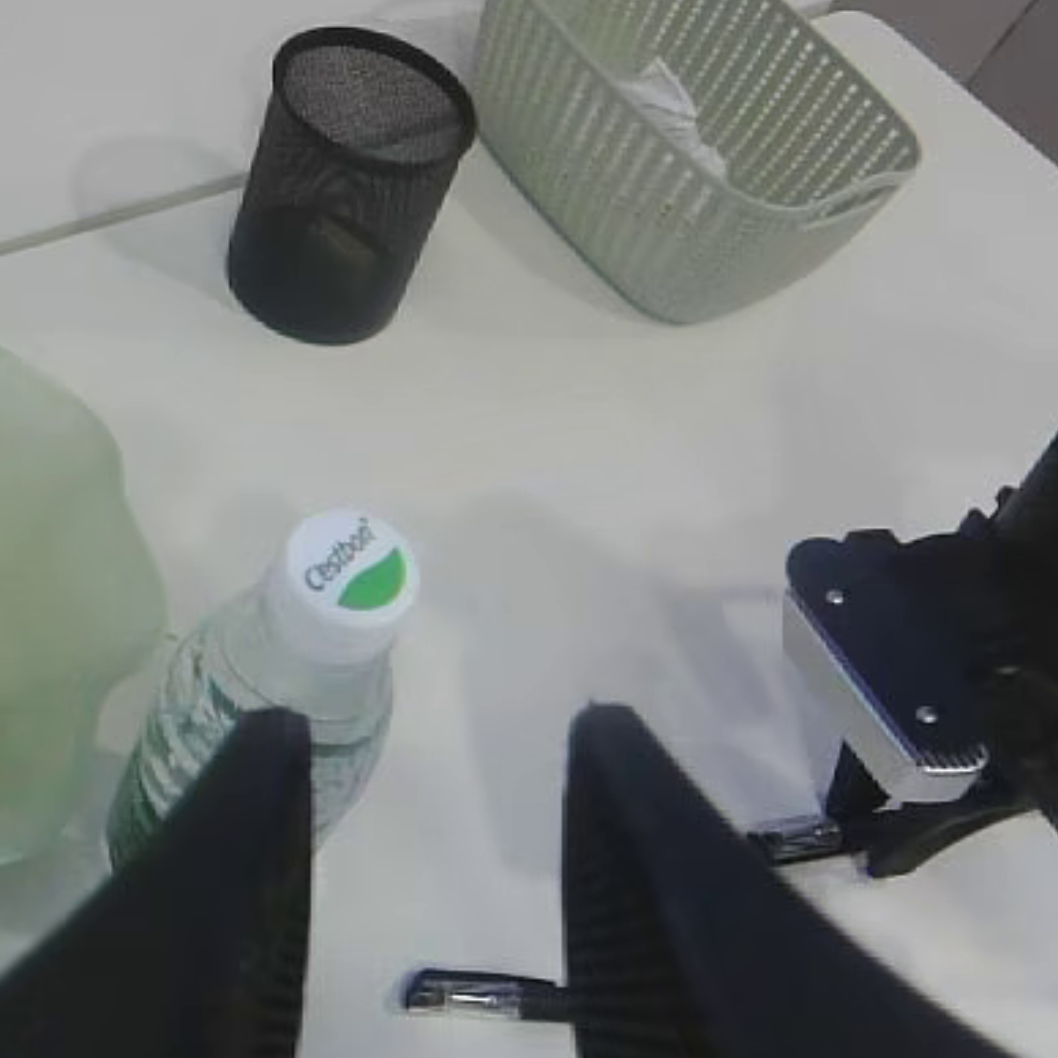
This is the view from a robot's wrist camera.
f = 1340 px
the bottle cap grip opening: 3 cm
the basket/the bottle cap closer to camera: The bottle cap
